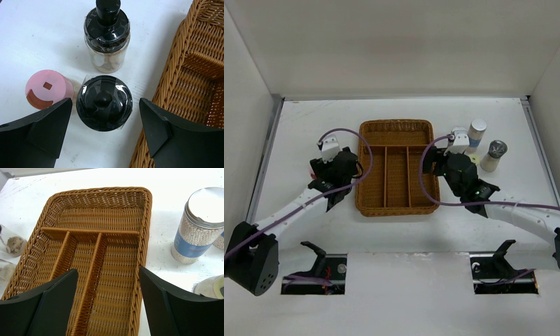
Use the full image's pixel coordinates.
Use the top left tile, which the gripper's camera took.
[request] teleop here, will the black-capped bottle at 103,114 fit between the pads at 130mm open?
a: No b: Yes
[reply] b
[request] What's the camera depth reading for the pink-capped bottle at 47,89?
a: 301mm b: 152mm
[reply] b
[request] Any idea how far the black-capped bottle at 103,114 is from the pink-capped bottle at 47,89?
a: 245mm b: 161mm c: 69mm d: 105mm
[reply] c
